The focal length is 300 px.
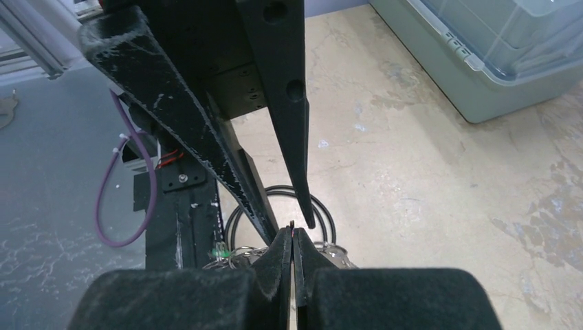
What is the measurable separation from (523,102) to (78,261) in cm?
70.5

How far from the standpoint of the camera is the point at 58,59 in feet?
2.023

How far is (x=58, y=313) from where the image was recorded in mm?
383

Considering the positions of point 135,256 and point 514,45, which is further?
point 135,256

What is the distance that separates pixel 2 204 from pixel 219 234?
1.198 ft

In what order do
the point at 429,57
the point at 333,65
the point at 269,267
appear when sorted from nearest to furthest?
the point at 269,267 < the point at 429,57 < the point at 333,65

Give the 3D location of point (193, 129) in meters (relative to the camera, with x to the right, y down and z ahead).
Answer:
(-0.041, -0.016, 0.118)

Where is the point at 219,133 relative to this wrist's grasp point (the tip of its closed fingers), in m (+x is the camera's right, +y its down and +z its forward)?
(-0.030, -0.041, -0.025)

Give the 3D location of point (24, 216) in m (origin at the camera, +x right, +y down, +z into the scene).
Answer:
(-0.424, 0.073, 0.458)

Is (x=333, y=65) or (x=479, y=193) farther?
(x=333, y=65)

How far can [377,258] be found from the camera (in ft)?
1.295

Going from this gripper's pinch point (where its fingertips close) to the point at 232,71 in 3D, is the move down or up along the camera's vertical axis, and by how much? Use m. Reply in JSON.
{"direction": "up", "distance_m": 0.068}

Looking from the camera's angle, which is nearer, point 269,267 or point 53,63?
point 269,267

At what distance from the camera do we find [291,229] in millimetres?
129

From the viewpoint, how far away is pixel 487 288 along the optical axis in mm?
367

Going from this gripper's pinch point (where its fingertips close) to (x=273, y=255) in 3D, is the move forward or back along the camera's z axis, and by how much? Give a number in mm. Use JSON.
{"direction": "back", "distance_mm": 52}

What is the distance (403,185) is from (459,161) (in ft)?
0.325

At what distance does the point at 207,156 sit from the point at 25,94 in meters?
0.709

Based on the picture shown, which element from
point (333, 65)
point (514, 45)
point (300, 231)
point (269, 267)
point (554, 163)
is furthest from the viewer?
point (333, 65)

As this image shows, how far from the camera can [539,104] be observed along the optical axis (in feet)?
1.638

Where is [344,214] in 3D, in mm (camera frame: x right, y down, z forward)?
(67, 66, 429)

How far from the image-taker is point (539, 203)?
41.5 centimetres

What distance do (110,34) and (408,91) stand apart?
0.525 metres

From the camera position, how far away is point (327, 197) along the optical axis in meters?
0.444

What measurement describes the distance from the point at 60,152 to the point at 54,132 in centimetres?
5.5

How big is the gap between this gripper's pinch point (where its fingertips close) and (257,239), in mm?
288

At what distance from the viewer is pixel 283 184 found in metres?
0.461
